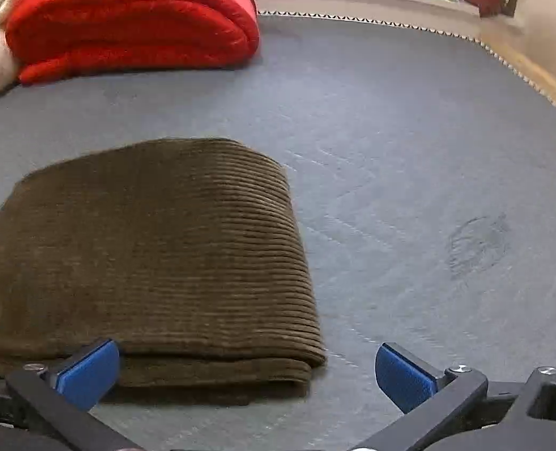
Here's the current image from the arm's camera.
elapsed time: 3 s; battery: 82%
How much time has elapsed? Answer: The elapsed time is 3 seconds.
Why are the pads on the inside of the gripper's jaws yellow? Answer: The pads on the jaws are not yellow; they are blue.
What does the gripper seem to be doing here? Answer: It seems to be folding or handling fabric items, as its open jaws are near a neatly folded piece of cloth.
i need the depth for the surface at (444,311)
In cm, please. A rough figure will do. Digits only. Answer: 38
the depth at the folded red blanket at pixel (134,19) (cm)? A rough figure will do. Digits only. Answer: 74
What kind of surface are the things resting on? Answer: They are resting on a flat, grey-blue surface with a faint pattern and a dotted trim along its far edge.
